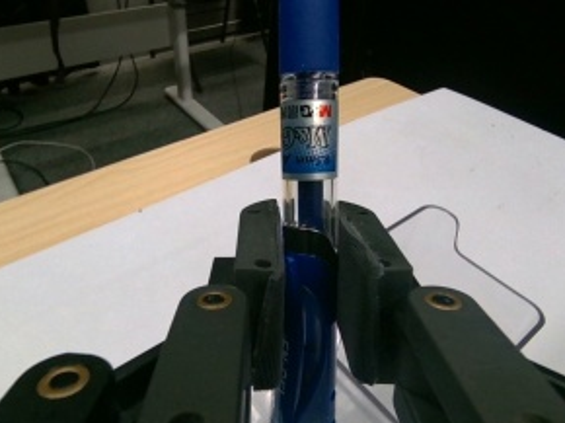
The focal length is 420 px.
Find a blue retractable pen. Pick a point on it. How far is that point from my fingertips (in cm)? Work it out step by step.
Where the fingertips would meet: at (312, 241), depth ≈ 11.2 cm
Blue retractable pen: at (316, 65), depth ≈ 9.0 cm
Forward = object depth - fingertip depth = 9.0 - 11.2 = -2.2 cm
Right of the fingertips ≈ -0.1 cm
Down from the fingertips ≈ -3.8 cm
Total distance = sqrt(forward^2 + right^2 + down^2) = sqrt((-2.2)^2 + (-0.1)^2 + (-3.8)^2) = 4.4 cm
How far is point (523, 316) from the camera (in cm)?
16.4
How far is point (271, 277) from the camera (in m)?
0.079
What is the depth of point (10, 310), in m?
0.248
